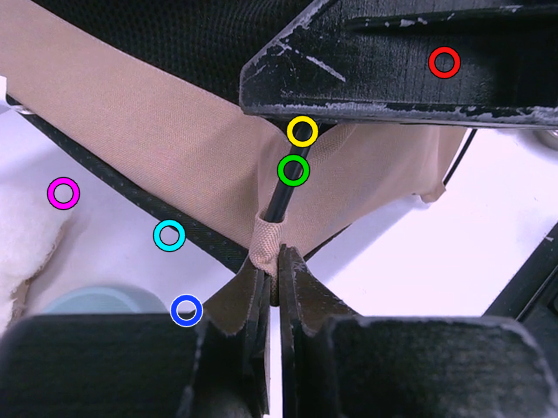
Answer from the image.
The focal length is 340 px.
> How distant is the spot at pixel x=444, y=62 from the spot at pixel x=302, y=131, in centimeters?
Roughly 4 centimetres.
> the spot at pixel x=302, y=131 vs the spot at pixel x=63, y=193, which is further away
The spot at pixel x=63, y=193 is further away.
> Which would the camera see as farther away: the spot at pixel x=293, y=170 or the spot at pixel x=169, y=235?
The spot at pixel x=169, y=235, I'd say.
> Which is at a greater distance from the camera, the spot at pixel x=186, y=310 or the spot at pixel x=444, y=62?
The spot at pixel x=186, y=310 is the more distant one.
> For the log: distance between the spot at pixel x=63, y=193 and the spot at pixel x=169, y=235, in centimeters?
Just about 14 centimetres.
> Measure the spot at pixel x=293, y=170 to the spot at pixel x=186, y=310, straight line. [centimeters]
approx 35 centimetres
